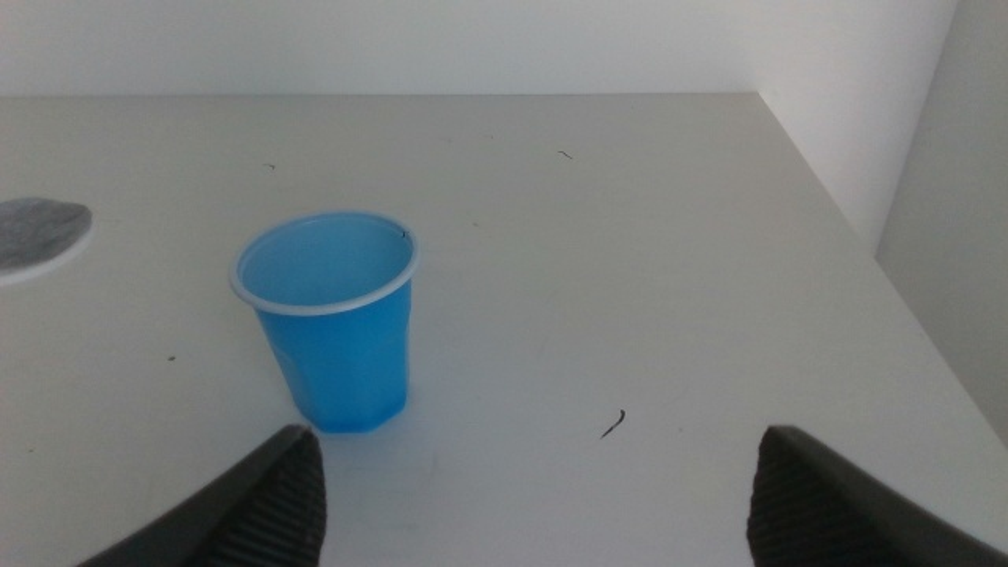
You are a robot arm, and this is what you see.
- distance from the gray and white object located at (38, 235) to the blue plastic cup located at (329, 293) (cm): 24.2
